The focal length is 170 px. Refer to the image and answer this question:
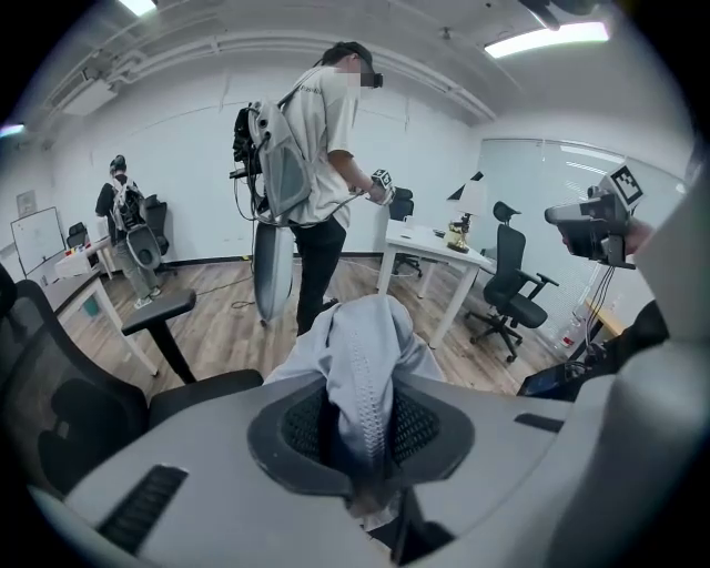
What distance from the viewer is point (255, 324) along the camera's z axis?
1.231 metres

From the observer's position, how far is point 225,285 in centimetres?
163.2

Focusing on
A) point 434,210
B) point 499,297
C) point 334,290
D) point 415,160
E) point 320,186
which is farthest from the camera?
point 434,210

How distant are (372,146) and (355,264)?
1699 mm

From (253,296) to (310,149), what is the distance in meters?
1.487

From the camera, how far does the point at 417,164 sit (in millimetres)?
2131

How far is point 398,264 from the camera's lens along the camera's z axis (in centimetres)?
243.3

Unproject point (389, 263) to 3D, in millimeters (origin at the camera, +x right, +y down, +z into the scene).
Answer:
(207, -127, 949)

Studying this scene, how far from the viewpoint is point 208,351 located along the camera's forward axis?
92.8 cm

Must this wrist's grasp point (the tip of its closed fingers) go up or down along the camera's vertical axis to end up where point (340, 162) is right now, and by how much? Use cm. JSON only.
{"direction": "up", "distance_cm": 50.1}

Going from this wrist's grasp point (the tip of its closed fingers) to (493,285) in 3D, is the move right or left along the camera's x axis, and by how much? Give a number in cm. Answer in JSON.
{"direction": "right", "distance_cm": 120.2}

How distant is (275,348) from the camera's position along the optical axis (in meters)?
1.066

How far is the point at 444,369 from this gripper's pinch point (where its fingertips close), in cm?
126.4

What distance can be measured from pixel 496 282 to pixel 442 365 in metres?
0.846

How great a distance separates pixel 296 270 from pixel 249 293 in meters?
0.697

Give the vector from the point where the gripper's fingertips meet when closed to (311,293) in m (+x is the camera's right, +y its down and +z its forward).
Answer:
(-0.219, -0.014, 0.701)

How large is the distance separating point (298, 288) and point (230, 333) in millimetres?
804

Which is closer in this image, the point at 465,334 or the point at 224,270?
the point at 465,334

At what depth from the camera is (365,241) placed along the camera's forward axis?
263.5 cm

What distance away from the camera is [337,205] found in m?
0.582

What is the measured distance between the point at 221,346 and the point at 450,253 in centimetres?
160.3

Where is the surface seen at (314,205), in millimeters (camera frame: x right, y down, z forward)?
(-139, -282, 551)

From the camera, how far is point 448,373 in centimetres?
102.1

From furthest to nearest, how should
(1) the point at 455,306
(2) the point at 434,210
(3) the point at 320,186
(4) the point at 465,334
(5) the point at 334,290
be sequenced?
1. (2) the point at 434,210
2. (5) the point at 334,290
3. (4) the point at 465,334
4. (1) the point at 455,306
5. (3) the point at 320,186

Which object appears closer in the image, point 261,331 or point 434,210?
point 261,331

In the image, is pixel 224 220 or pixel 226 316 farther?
pixel 224 220

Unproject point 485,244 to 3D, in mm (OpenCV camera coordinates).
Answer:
(2096, -655, 2238)
